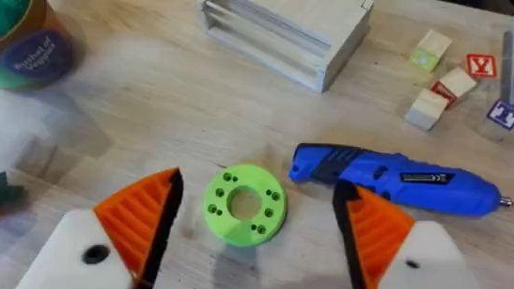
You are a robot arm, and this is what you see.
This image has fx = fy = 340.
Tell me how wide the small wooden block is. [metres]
Around 0.032 m

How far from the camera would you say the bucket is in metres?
Around 0.386 m

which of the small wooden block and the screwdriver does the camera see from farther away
The small wooden block

